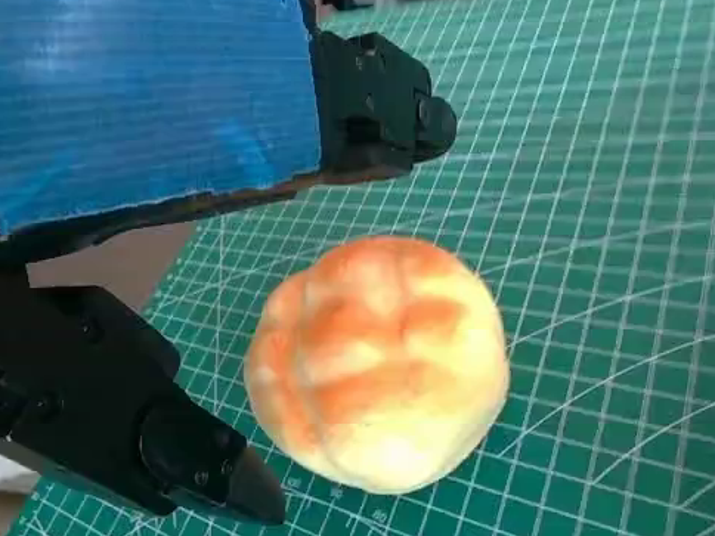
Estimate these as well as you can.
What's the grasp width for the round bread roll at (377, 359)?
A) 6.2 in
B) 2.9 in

B

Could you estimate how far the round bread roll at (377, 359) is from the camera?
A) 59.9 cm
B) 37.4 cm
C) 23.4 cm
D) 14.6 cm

D

